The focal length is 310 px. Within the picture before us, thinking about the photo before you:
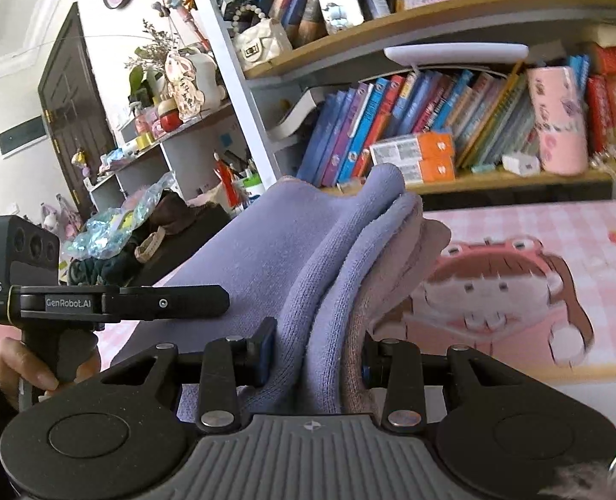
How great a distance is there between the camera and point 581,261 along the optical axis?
9.85 inches

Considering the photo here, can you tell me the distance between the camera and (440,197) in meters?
0.54

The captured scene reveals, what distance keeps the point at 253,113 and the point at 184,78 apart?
205mm

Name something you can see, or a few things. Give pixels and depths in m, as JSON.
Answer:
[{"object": "pink cup", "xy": [557, 119], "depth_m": 0.323}]

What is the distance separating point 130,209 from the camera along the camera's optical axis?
77.7 centimetres

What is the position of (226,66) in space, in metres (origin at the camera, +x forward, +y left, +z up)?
(0.546, 0.164, 0.366)

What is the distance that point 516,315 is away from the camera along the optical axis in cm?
23.5

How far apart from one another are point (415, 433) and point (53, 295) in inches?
6.93

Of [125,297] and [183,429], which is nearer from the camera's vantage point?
[183,429]

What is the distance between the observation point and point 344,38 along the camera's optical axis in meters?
0.44

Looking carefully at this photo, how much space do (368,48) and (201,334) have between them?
23.29 inches

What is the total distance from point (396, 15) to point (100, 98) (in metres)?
1.63

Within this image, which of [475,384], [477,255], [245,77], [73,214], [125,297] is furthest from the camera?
[73,214]

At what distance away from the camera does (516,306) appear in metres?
0.24

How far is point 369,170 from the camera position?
0.60 metres

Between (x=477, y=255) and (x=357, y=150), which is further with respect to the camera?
(x=357, y=150)

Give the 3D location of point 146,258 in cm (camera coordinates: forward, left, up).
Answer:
(68.2, 38.1, -1.9)

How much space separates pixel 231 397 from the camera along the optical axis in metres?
0.07
